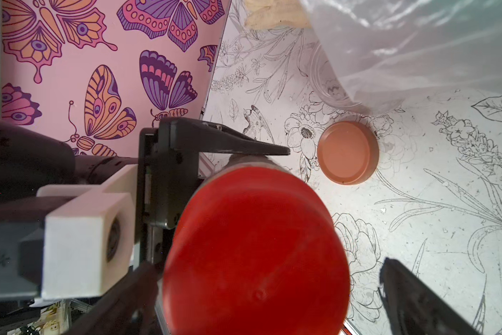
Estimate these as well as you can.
what depth is the brown lid seen at x=349, y=145 at
Answer in millimetres. A rough figure will do. Number only.
Answer:
322
What's the straight-line gap from fingertip to the red lid seen at x=256, y=277? Answer in millimetres. A rough figure will do. Number only.
Answer:
17
